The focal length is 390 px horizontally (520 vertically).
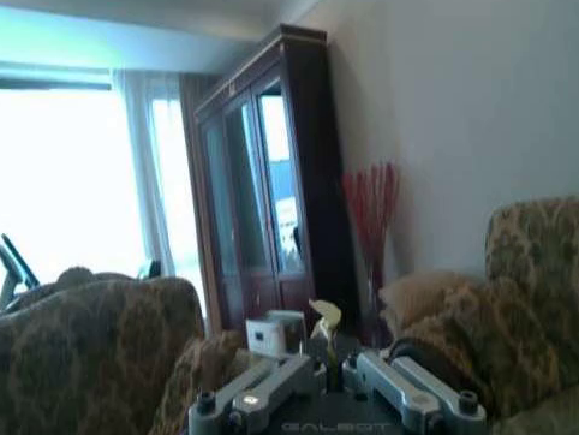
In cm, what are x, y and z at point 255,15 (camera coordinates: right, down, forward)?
(-31.0, -138.2, 357.1)

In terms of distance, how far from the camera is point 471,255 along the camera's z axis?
2199 mm

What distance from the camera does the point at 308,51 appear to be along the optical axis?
9.432ft

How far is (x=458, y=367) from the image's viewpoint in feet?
4.460

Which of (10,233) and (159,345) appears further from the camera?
(10,233)

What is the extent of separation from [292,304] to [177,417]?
151.9 cm

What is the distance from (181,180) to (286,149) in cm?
154.6

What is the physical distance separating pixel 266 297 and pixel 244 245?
0.435 meters

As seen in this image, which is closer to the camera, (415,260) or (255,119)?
(415,260)

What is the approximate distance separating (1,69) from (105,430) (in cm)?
284.1

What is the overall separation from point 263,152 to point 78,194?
1.770 m

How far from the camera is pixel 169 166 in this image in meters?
3.933

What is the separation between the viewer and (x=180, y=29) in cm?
315.5

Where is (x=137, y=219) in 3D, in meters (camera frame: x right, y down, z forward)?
(-1.463, 0.013, 3.807)

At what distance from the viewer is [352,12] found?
109.75 inches

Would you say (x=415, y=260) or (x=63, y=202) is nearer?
(x=415, y=260)

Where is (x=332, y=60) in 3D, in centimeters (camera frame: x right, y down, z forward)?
(32.8, -90.2, 299.2)

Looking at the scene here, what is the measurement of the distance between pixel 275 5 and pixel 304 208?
63.70 inches

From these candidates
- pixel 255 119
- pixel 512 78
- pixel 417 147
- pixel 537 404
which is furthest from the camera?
pixel 255 119

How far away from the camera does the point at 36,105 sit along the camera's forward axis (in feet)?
11.303

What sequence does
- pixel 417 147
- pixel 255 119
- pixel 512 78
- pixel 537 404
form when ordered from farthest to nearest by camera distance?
pixel 255 119 → pixel 417 147 → pixel 512 78 → pixel 537 404

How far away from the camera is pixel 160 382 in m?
1.757

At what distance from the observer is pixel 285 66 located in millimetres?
2756
